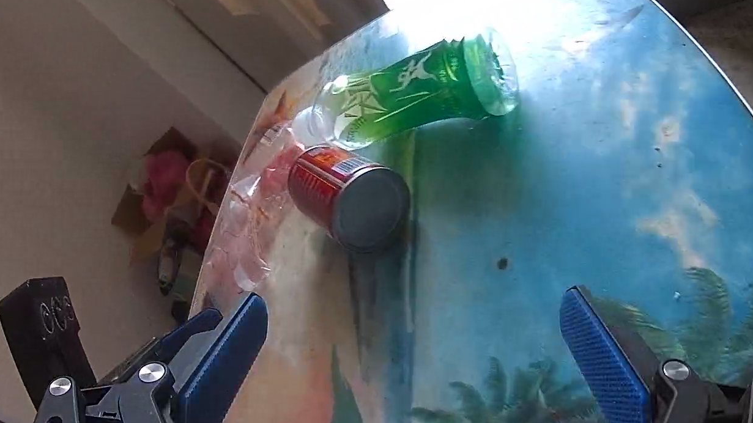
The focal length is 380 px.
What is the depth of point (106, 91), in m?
0.984
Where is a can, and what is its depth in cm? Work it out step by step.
Position in the image: (355, 197)
Edges: (328, 234), (366, 159)
Apparent span = √((366 − 328)² + (234 − 159)²) = 84 px
Actual span ≈ 5.6 cm
Depth = focal length × actual span ÷ apparent span = 380 × 5.6 ÷ 84 = 25.3 cm
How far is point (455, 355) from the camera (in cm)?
20.3
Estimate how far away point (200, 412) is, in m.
0.063
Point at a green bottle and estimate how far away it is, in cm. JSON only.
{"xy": [467, 79], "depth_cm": 24.5}
